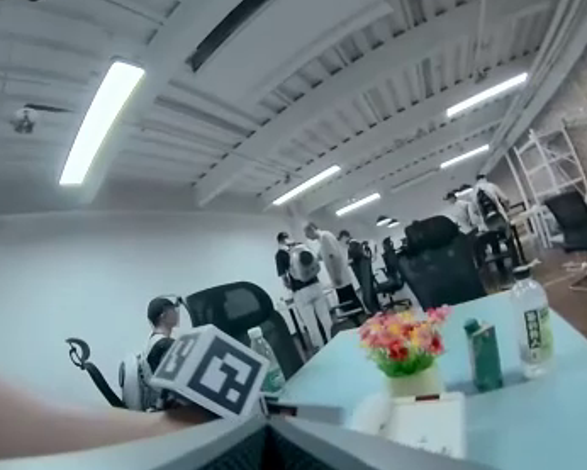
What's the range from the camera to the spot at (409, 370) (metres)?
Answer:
It's roughly 0.39 m from the lens.
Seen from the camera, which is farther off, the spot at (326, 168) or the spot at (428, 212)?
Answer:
It would be the spot at (428, 212).
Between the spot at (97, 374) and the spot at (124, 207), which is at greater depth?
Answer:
It would be the spot at (124, 207).
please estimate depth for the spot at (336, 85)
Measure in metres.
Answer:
Roughly 2.75 m from the viewpoint.
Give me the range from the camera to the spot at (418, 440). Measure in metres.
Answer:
Around 0.25 m.
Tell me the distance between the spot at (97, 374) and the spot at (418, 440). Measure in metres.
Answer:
Around 1.65 m.
